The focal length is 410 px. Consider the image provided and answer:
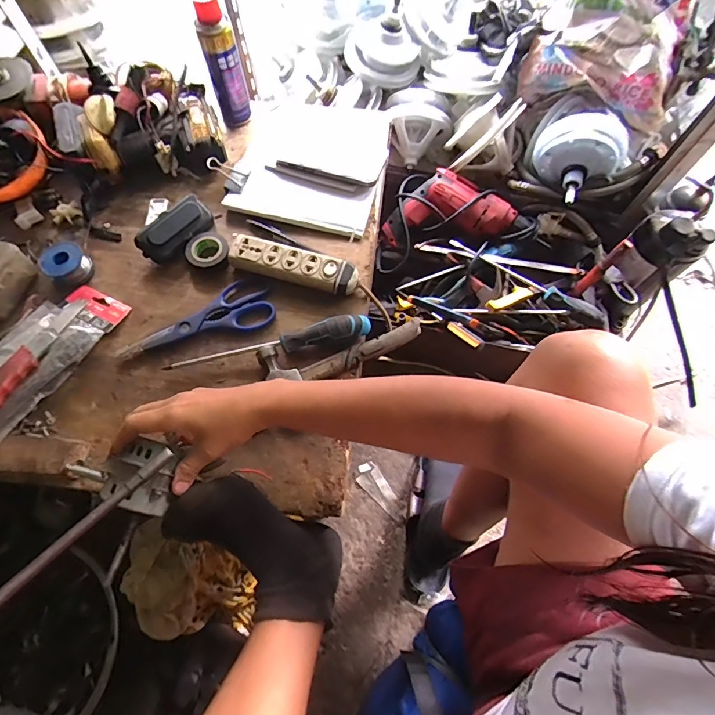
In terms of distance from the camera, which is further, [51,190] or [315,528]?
[51,190]

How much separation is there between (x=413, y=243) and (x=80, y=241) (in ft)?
1.846

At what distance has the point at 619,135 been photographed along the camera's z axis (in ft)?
2.187

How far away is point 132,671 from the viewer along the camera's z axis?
65.1 cm

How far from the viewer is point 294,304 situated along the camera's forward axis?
56.8 cm

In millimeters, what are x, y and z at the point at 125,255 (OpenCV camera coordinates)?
(-332, -145, 588)

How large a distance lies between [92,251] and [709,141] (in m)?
0.930

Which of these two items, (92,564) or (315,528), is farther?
(92,564)

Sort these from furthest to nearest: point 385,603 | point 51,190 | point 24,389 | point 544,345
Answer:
point 385,603
point 51,190
point 24,389
point 544,345

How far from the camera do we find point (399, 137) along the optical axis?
799 mm

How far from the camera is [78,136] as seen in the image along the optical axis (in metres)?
0.573

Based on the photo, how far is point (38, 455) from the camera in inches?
17.52

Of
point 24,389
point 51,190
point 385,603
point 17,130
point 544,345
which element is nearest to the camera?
point 544,345

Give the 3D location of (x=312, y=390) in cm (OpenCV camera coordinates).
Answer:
(-4.2, 3.1, 38.7)

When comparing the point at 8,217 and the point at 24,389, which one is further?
the point at 8,217

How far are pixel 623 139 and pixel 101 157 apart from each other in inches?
31.75

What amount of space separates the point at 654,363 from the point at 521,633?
688 mm

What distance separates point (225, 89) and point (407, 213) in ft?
1.204

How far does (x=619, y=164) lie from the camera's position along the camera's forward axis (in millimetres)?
720

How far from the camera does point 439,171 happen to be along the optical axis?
0.771 meters

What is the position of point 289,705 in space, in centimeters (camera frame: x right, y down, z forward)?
(-5.5, 28.1, 33.3)

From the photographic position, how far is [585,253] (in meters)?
0.752

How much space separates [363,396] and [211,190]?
0.453m
